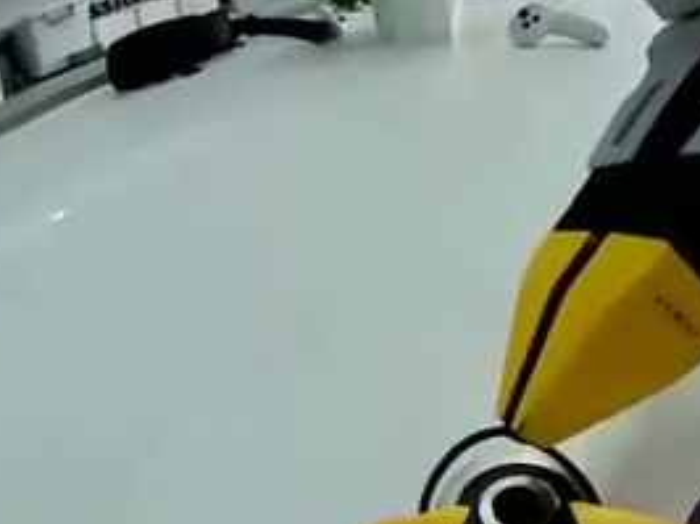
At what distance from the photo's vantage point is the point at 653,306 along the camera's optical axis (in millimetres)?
90

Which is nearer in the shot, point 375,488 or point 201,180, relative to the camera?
point 375,488

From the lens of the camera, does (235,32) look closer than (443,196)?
No

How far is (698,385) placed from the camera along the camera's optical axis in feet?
0.521

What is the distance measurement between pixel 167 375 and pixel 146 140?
0.383 metres

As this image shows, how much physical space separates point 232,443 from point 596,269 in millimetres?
140

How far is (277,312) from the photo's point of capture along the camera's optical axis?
9.78 inches

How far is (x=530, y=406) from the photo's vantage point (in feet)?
0.344

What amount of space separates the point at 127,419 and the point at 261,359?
6.3cm

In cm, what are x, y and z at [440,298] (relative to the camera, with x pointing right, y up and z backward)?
(3.8, -1.6, -23.4)

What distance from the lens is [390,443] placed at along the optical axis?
17.4 centimetres

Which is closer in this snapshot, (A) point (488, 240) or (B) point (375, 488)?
(B) point (375, 488)

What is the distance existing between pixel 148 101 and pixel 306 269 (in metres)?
0.566

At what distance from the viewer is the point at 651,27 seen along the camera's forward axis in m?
0.718

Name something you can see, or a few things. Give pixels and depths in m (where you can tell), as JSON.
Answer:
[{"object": "small metal wheel", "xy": [522, 520], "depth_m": 0.118}, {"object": "black rubber ring", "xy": [451, 459]}]

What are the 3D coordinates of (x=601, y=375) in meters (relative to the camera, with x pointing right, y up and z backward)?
(0.047, -0.022, -0.097)

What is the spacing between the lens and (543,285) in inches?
4.90

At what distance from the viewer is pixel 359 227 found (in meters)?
0.299
